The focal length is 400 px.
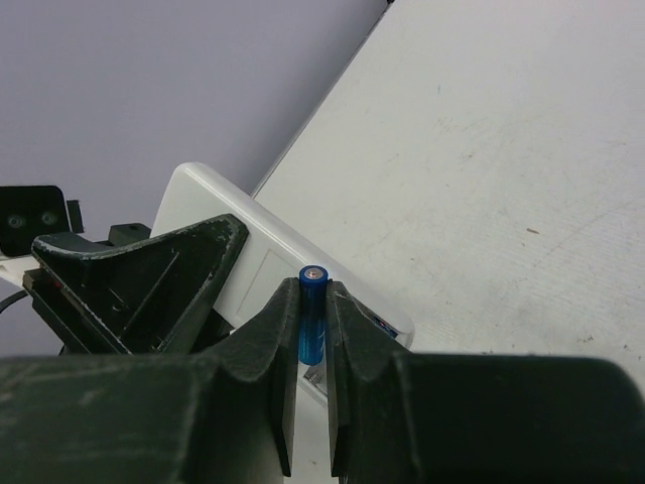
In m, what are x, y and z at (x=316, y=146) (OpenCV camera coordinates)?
(-0.005, -0.145, 0.616)

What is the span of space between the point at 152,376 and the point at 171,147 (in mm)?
605

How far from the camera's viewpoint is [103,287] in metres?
0.199

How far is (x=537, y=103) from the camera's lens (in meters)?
0.459

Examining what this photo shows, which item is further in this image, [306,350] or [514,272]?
[514,272]

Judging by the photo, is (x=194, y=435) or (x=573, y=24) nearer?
(x=194, y=435)

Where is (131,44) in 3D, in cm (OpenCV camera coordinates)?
(-24.1, -25.0, 50.1)

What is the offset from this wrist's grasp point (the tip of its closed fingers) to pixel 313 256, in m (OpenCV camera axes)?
(0.000, -0.012, 0.013)

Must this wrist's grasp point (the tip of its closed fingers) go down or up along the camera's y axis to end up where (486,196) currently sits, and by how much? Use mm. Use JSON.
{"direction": "up", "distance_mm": 68}

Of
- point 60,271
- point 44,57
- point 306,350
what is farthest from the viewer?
point 44,57

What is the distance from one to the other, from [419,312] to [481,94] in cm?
29.9

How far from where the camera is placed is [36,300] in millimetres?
200

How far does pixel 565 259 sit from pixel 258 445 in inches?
15.15

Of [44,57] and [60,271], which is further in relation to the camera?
[44,57]

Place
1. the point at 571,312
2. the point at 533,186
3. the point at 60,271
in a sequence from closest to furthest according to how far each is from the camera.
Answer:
1. the point at 60,271
2. the point at 571,312
3. the point at 533,186

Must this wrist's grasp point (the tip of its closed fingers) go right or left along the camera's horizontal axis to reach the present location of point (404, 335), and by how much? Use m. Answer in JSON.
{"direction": "right", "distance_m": 0.035}

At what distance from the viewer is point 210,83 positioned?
0.590 metres

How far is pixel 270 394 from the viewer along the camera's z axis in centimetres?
6.2

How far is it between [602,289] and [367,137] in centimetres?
34.8

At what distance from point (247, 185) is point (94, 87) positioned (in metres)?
0.275

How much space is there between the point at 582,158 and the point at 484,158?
97 millimetres

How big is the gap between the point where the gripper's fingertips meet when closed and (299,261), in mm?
17

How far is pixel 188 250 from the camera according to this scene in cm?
18.0

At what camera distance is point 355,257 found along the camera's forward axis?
0.481 meters

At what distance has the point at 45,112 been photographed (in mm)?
463

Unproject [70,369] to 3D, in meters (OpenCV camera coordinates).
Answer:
(-0.021, 0.011, 0.033)

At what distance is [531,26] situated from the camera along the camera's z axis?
521 millimetres
